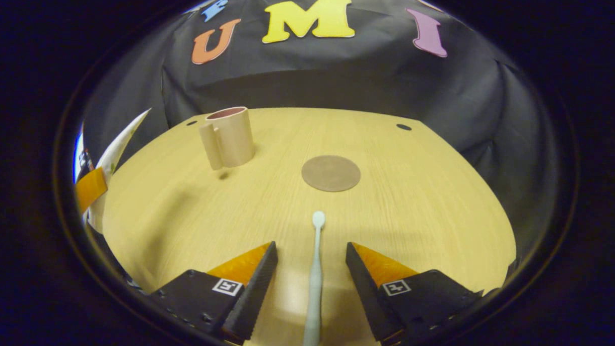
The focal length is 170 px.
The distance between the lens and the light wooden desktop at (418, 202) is 0.186 m.
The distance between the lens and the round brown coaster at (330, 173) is 0.243 m.
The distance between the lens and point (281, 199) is 0.202 m.
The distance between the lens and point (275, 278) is 0.117 m.
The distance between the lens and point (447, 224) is 0.147 m.
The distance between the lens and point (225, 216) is 0.175 m.
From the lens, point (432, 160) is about 0.279 m away.
